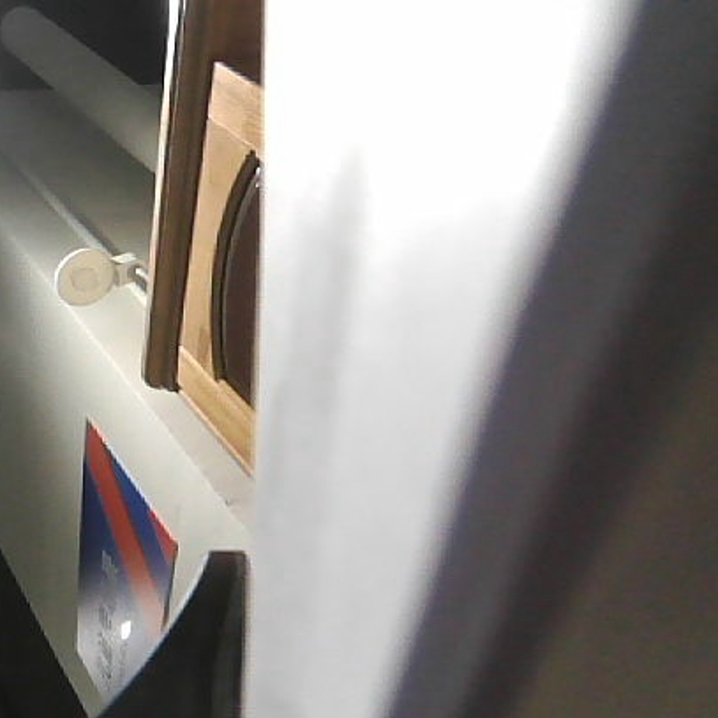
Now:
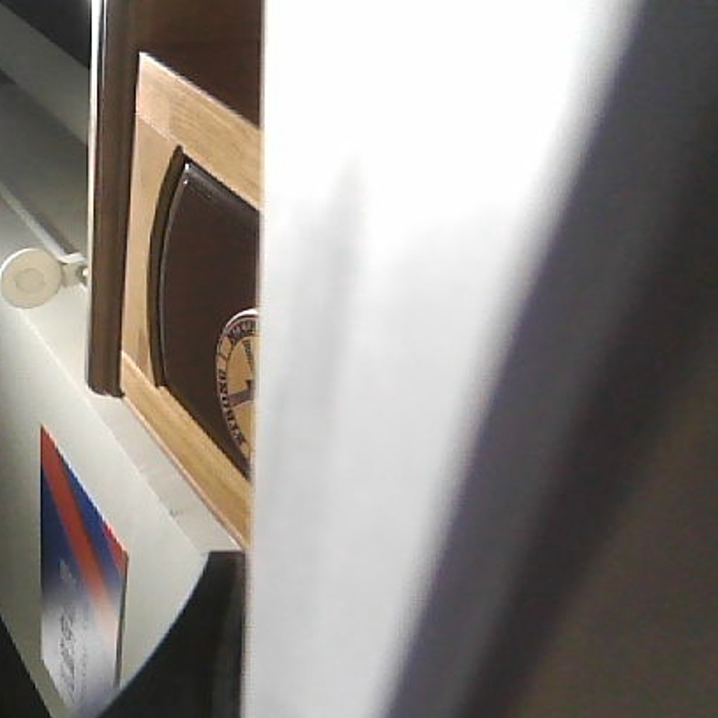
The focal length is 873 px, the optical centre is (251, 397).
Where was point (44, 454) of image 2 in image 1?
[90, 448]
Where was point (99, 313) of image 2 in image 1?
[159, 309]
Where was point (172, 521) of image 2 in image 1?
[226, 510]
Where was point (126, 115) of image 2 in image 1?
[197, 121]
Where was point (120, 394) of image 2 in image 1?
[177, 388]
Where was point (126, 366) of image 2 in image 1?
[184, 360]
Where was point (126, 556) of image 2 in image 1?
[175, 546]
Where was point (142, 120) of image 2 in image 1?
[214, 126]
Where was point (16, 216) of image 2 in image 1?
[59, 217]
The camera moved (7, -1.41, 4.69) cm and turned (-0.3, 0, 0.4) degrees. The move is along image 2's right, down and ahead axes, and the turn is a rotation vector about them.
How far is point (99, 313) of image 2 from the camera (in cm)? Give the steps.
In image 1: (159, 309)
Lens distortion: small
Without the rotation = (159, 309) rotated by (0.3, 0, -0.4) degrees = (158, 305)
Disparity in x = 158 - 99 = 59 px
Pixels from centre = 158 - 251 = -93 px
Depth = (focal length * move right - pixels from centre * move ahead) / disparity = (873 * 7 - (-93) * 4.69) / 59 = (6111 - (-436.17)) / 59 = 6547.17 / 59 = 111.0 cm
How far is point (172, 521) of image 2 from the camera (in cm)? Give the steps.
In image 1: (226, 510)
Lens distortion: small
Without the rotation = (226, 510) rotated by (0.3, 0, -0.4) degrees = (227, 506)
Disparity in x = 227 - 172 = 55 px
Pixels from centre = 227 - 251 = -24 px
Depth = (focal length * move right - pixels from centre * move ahead) / disparity = (873 * 7 - (-24) * 4.69) / 55 = (6111 - (-112.56)) / 55 = 6223.56 / 55 = 113.2 cm
